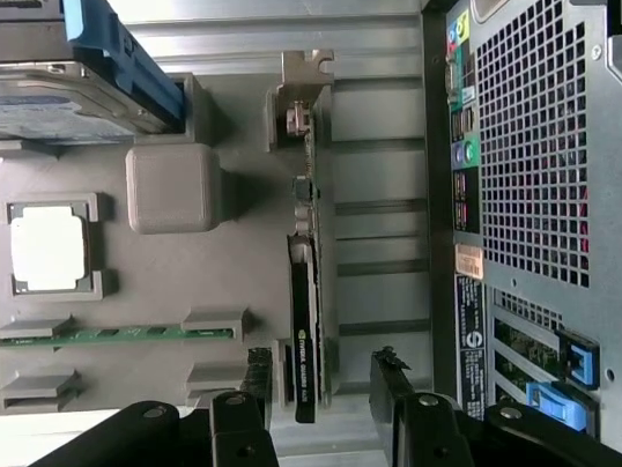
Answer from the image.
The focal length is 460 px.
Need depth of point 335,427 from the camera. Write numbers in words. Answer: Thirty-one centimetres
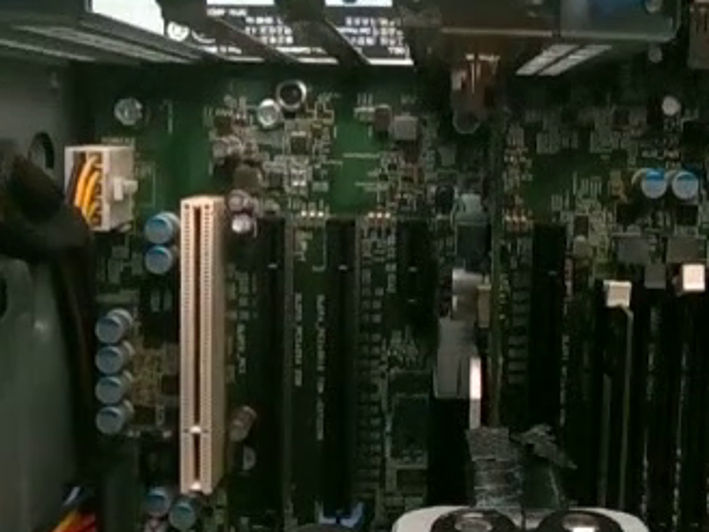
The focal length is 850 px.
Need depth of point 531,169 from the camera. Write numbers in words. Answer: Twenty-five centimetres
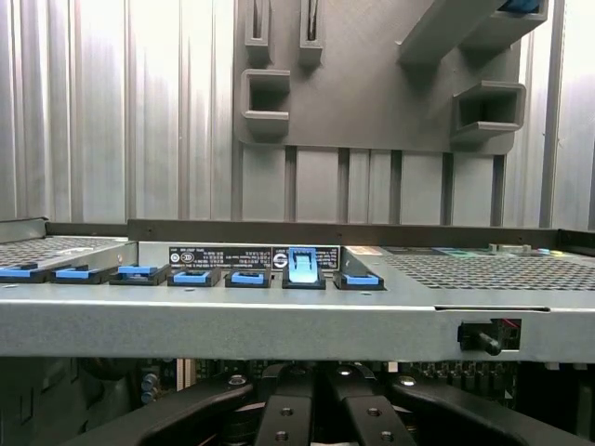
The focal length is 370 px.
Need depth of point 15,222 from the camera. Write numbers in words. Answer: Twenty-three centimetres
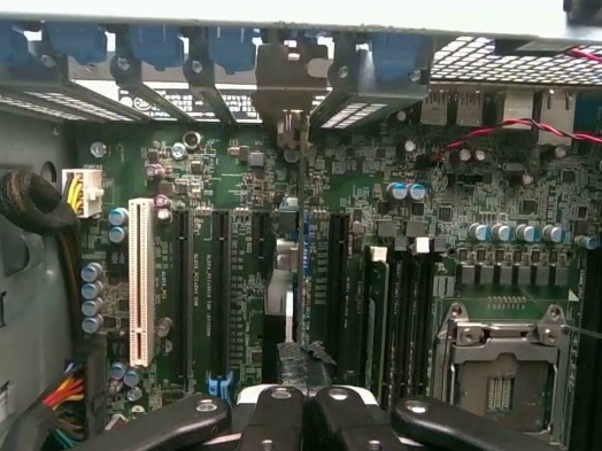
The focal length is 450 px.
Need depth of point 322,223 from the camera. Write numbers in words. Answer: Twenty-four centimetres
